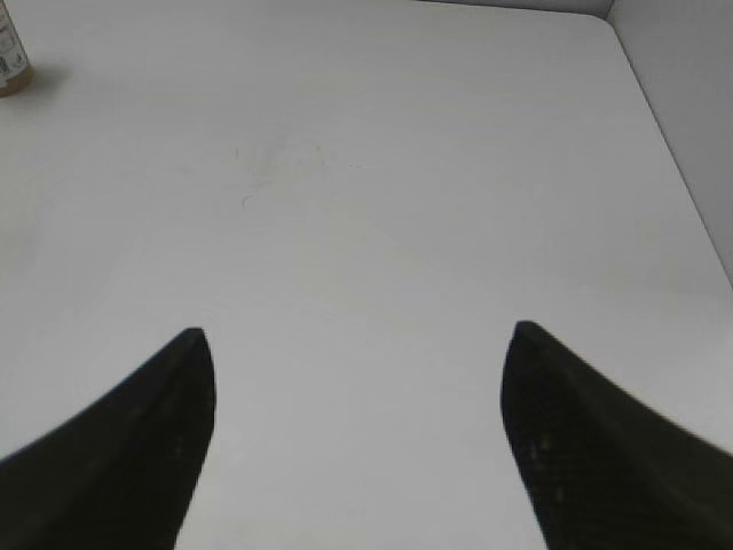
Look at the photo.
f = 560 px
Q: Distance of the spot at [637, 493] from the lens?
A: approximately 7.1 cm
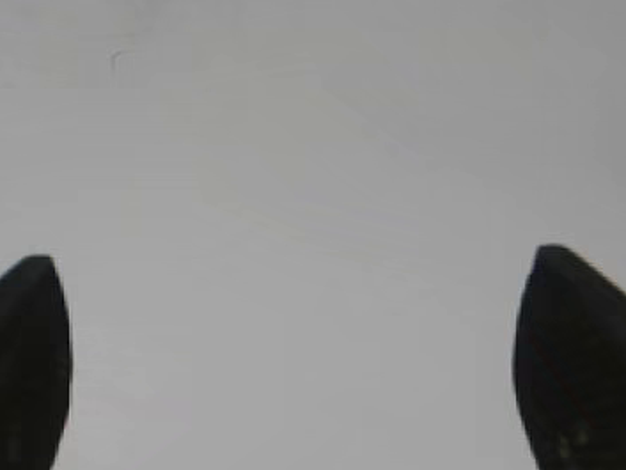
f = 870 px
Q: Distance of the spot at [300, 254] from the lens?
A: approximately 36.4 cm
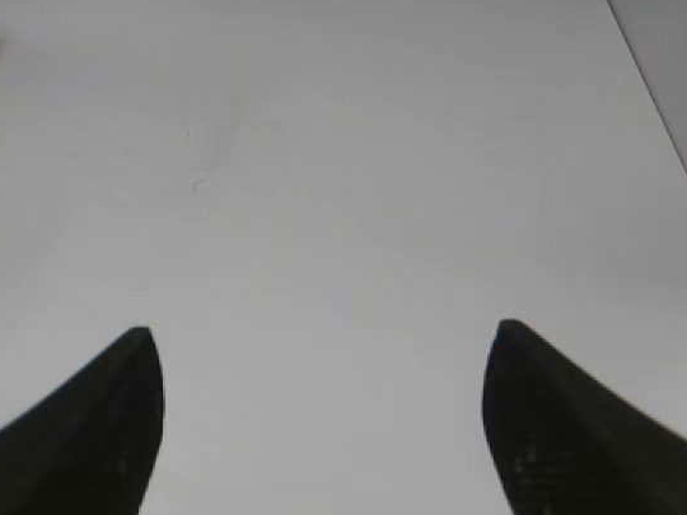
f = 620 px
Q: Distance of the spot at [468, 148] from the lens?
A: approximately 46.1 cm
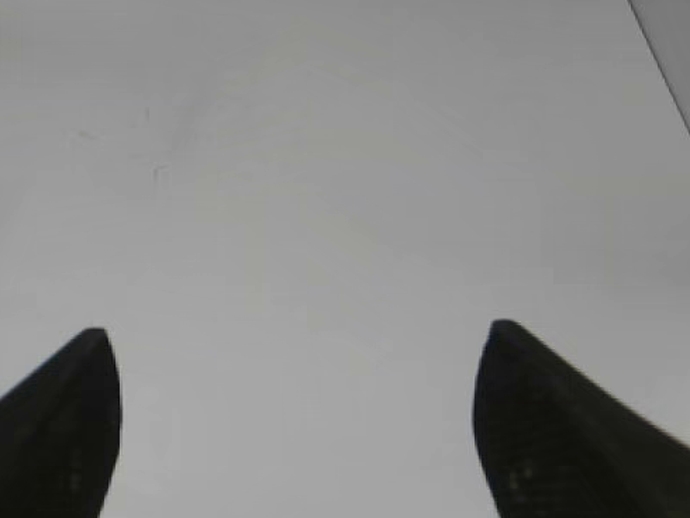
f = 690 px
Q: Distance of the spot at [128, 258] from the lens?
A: approximately 37.6 cm
